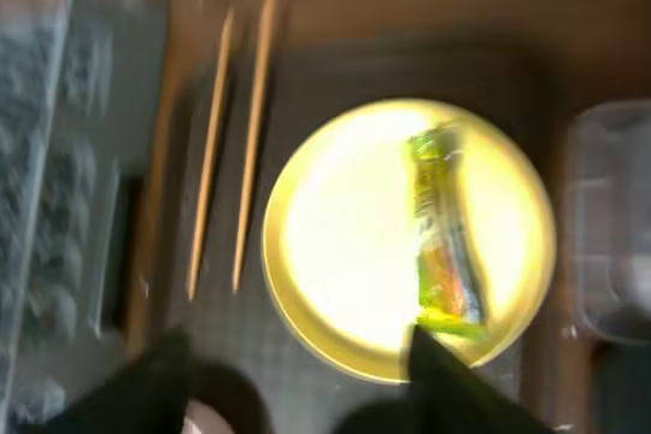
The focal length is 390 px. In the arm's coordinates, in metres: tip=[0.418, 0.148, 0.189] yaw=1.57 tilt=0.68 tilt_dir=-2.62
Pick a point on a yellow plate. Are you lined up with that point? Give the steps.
Yellow plate: at (339, 247)
Where the gripper would land if lowered vertically: (400, 305)
Error right in the picture ≈ -0.042 m
Error up in the picture ≈ 0.040 m
Picture right, in the arm's axes = (cos(yaw), sin(yaw)) = (cos(1.57), sin(1.57)) = (0.001, 1.000)
Picture up, in the arm's axes = (-sin(yaw), cos(yaw)) = (-1.000, 0.001)
Move = error right × picture right + error up × picture up = -0.042 × (0.001, 1.000) + 0.040 × (-1.000, 0.001) = (-0.040, -0.042) m
New position = tip + move = (0.418, 0.148) + (-0.040, -0.042) = (0.378, 0.106) m
Length of the move = √((-0.040)² + (-0.042)²) = 0.058 m
Lined up (within 0.02 m)? 0.058 ≥ 0.02, so no
